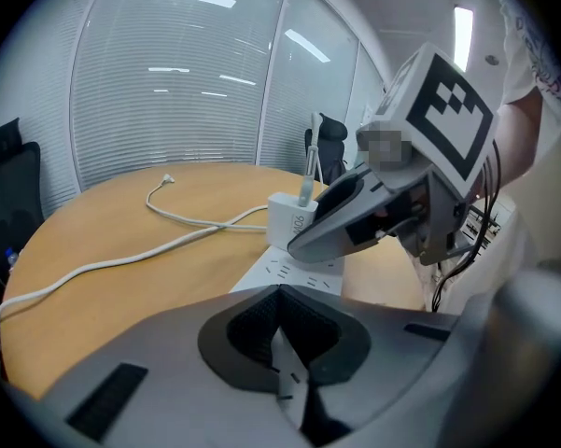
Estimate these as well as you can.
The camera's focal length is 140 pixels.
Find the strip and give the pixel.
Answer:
(292, 272)
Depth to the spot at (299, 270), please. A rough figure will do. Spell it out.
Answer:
fourteen centimetres
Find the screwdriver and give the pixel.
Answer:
no screwdriver in this image
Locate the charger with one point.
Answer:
(288, 221)
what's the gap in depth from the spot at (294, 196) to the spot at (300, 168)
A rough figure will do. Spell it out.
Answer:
one hundred seven centimetres
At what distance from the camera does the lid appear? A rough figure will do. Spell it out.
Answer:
not in frame
